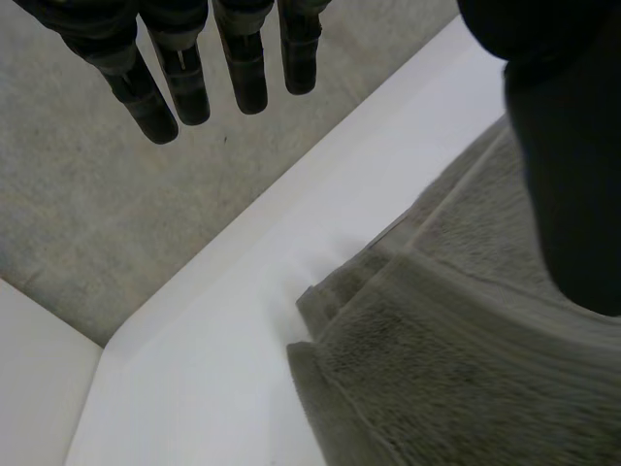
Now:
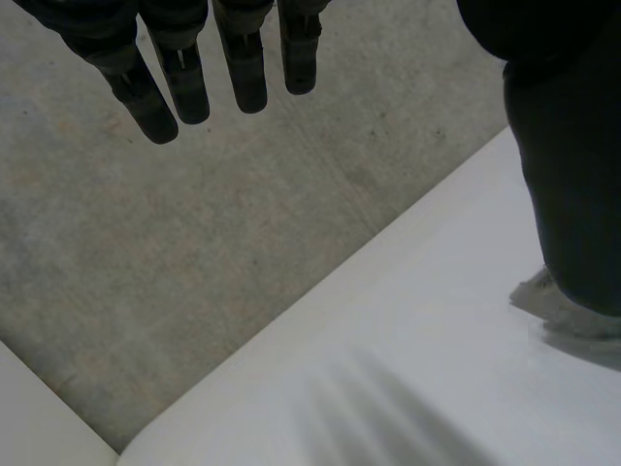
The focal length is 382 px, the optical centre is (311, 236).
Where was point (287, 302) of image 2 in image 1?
[266, 184]
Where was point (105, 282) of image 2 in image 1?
[55, 168]
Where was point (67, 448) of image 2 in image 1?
[43, 341]
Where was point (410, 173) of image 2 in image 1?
[397, 31]
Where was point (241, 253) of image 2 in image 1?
[209, 130]
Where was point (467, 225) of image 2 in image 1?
[465, 72]
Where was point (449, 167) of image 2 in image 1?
[440, 24]
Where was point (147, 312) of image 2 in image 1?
[109, 200]
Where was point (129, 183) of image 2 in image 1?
[62, 44]
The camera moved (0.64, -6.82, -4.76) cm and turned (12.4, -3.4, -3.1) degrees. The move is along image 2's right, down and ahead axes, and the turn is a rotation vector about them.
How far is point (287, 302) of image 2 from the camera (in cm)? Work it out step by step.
In image 1: (266, 184)
Lens distortion: small
With the camera's turn undone = (266, 184) rotated by (-12.4, 3.4, 3.1) degrees = (290, 265)
Disparity in y = 265 − 302 = -37 px
Pixels from centre = 265 − 236 = 29 px
Depth = (focal length × move down − pixels from centre × move ahead) ÷ disparity = (382 × (-6.82) − 29 × (-4.76)) ÷ (-37) = (-2605.24 − (-138.04)) ÷ (-37) = -2467.2 ÷ (-37) = 66.7 cm
